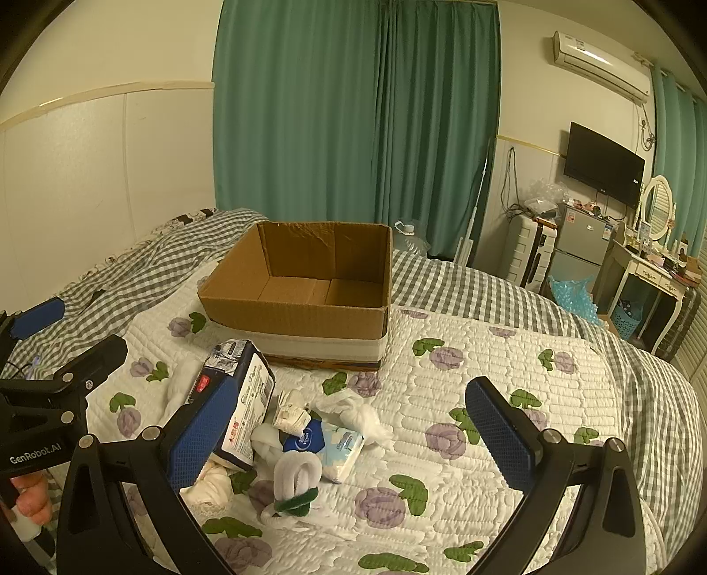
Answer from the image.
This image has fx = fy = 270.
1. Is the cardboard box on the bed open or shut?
Open at the top
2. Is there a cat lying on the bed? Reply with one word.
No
3. Figure out whether the surface at 326,403 or the point @ 328,446 is nearer the camera.
The point @ 328,446.
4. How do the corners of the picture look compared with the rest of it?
Dark, nearly black
5. Less than 0.8 meters from the camera: is that where the surface at 445,97 is?
No.
